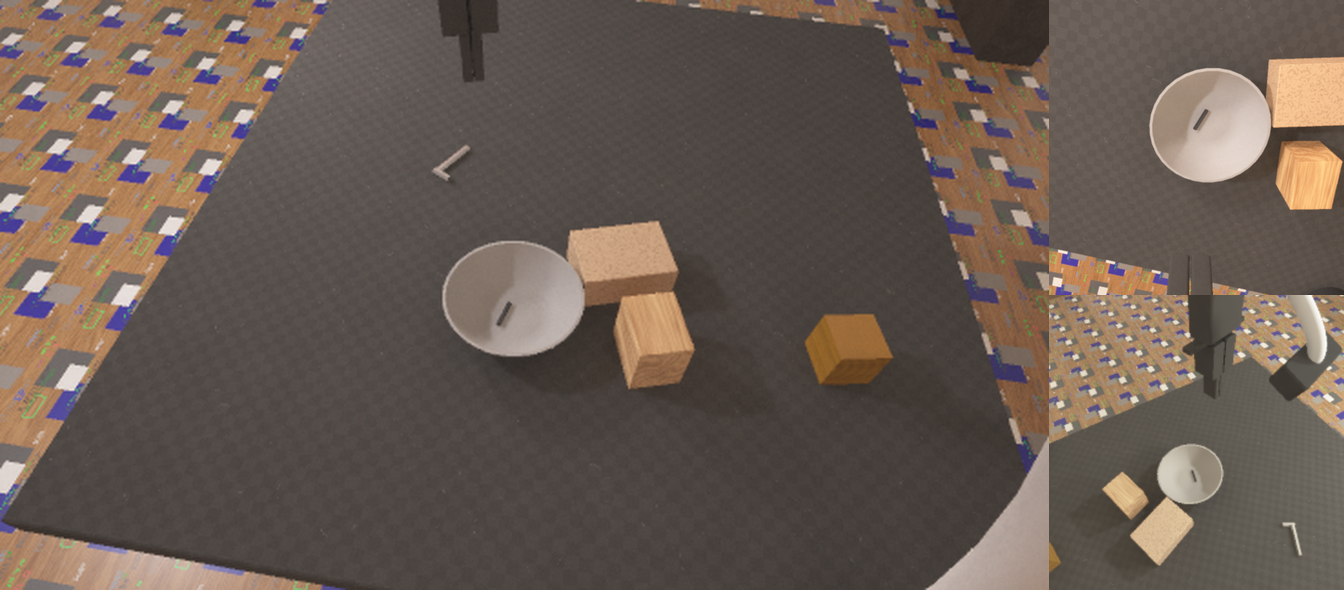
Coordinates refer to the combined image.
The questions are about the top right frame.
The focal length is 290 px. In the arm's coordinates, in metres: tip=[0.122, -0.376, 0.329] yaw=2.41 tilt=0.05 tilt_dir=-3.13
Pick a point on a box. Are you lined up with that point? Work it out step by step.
Box: pixel (1317, 91)
Spot straight below the gripper: (1184, 98)
Gap right in the picture: about 0.145 m
Gap up in the picture: about 0.018 m
Picture right, in the arm's axes = (cos(yaw), sin(yaw)) = (cos(2.41), sin(2.41)) = (-0.744, 0.668)
Picture up, in the arm's axes = (-sin(yaw), cos(yaw)) = (-0.668, -0.744)
Move = gap right * picture right + gap up * picture up = 0.145 * (-0.744, 0.668) + 0.018 * (-0.668, -0.744) = (-0.120, 0.083) m
New position = tip + move = (0.122, -0.376) + (-0.120, 0.083) = (0.002, -0.293) m
Length of the move = sqrt((-0.120)^2 + 0.083^2) = 0.146 m
Lined up (within 0.02 m)? 0.146 >= 0.02, so no
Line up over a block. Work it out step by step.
Block: pixel (1307, 174)
Spot straight below the gripper: (1184, 98)
Gap right in the picture: about 0.145 m
Gap up in the picture: about -0.077 m
Picture right, in the arm's axes = (cos(yaw), sin(yaw)) = (cos(2.41), sin(2.41)) = (-0.744, 0.668)
Picture up, in the arm's axes = (-sin(yaw), cos(yaw)) = (-0.668, -0.744)
Move = gap right * picture right + gap up * picture up = 0.145 * (-0.744, 0.668) + (-0.077) * (-0.668, -0.744) = (-0.056, 0.154) m
New position = tip + move = (0.122, -0.376) + (-0.056, 0.154) = (0.066, -0.222) m
Length of the move = sqrt((-0.056)^2 + 0.154^2) = 0.164 m
Lined up to begin with (within 0.02 m)? 0.164 >= 0.02, so no
